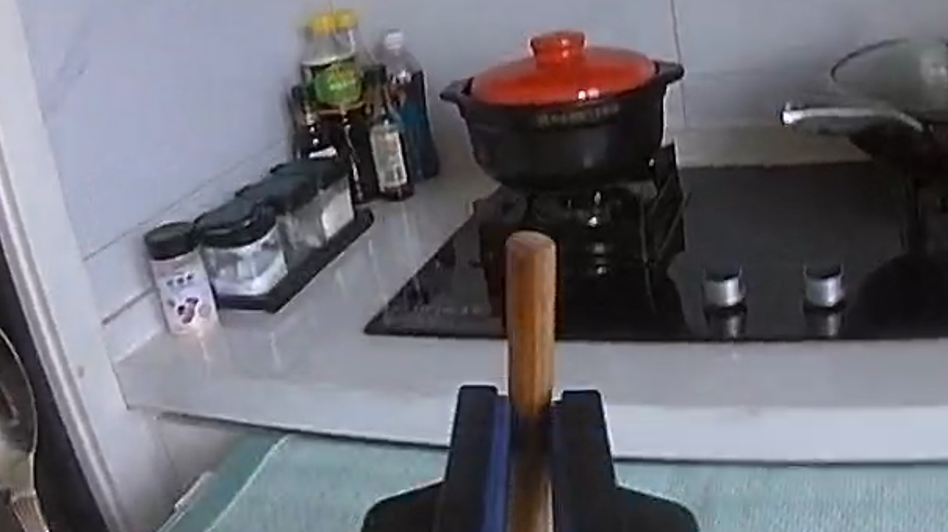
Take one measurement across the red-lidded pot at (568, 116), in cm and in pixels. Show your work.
Real span ≈ 16.8 cm
Edges: (531, 190), (577, 32)
Span in the image = sqrt((577 - 531)^2 + (190 - 32)^2) = 165 px
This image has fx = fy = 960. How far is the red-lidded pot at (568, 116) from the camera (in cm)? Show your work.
Distance from the camera = focal length * real span / span in the image = 960 * 16.8 / 165 = 97.7 cm
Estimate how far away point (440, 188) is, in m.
1.274
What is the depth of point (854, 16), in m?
1.134
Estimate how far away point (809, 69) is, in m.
1.171
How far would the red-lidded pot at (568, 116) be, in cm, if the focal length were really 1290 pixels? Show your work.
Distance from the camera = focal length * real span / span in the image = 1290 * 16.8 / 165 = 131.3 cm
